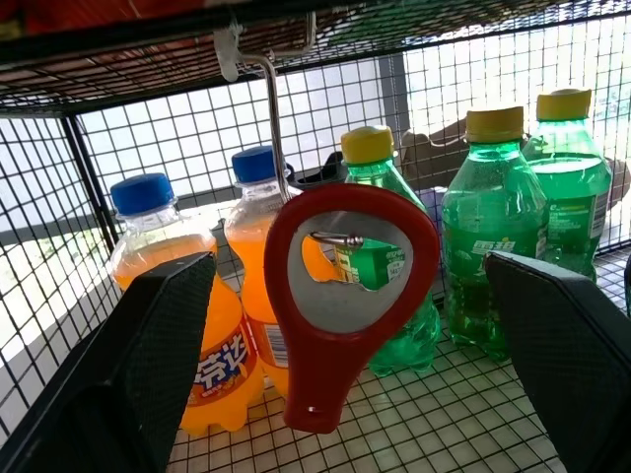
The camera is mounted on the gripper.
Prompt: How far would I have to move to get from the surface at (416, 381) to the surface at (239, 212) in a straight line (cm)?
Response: 15.6 cm

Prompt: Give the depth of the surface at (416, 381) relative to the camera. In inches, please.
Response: 9.9 in

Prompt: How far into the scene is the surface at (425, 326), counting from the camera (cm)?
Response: 25.0 cm

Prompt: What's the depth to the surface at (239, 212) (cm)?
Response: 22.5 cm

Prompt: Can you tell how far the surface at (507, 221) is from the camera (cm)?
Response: 22.3 cm

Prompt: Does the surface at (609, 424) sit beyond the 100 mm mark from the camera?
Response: No

